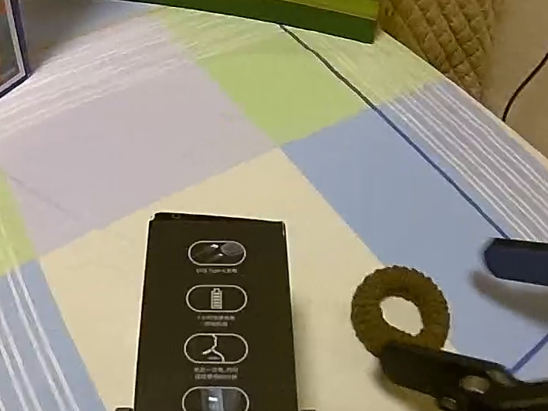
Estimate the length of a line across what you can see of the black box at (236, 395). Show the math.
True size ≈ 4.1 cm
Endpoints: (135, 394), (295, 397)
Size in the image = √((295 - 135)² + (397 - 394)²) = 160 px
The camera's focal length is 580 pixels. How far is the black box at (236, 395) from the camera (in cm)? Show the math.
Distance from the camera = focal length × true size / size in the image = 580 × 4.1 / 160 = 14.9 cm
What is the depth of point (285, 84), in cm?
35.0
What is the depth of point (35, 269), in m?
0.27
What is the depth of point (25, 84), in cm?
34.7
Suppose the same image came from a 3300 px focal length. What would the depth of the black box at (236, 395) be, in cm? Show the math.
Distance from the camera = focal length × true size / size in the image = 3300 × 4.1 / 160 = 84.6 cm
